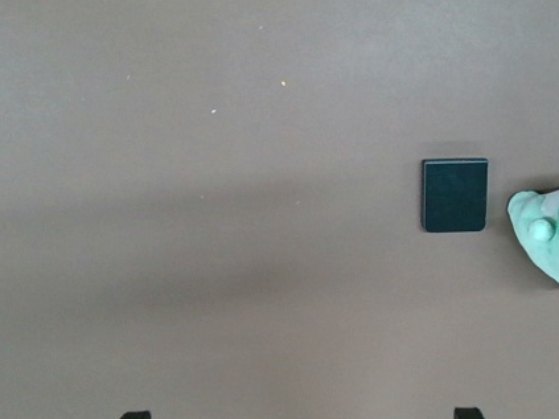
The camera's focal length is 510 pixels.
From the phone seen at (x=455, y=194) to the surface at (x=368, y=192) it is 9.9 centimeters.
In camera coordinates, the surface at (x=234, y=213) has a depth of 60.6 centimeters.
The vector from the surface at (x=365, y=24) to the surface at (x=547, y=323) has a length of 41.5 centimeters.
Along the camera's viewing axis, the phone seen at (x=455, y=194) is 56.6 centimeters out.
